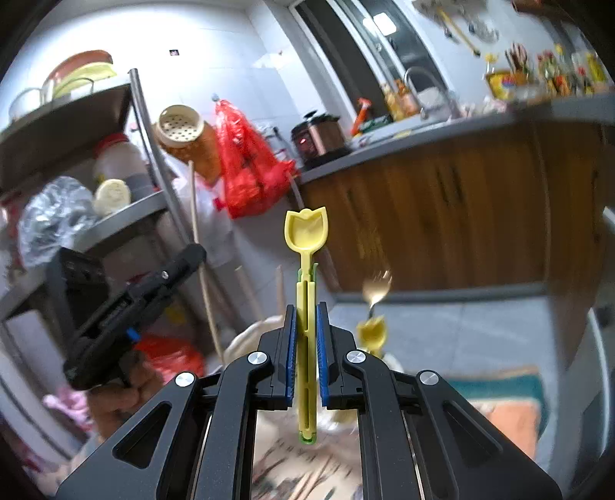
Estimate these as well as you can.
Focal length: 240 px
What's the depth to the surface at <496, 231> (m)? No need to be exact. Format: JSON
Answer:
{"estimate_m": 0.70}
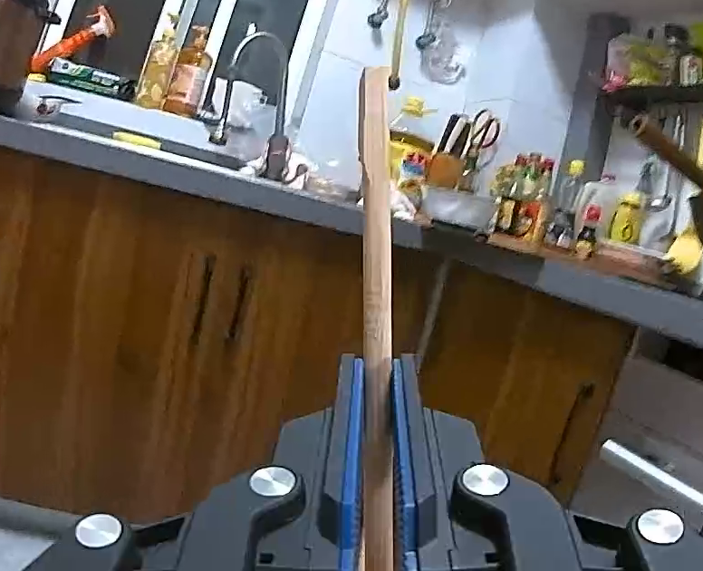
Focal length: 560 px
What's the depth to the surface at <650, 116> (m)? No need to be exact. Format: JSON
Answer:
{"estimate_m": 1.23}
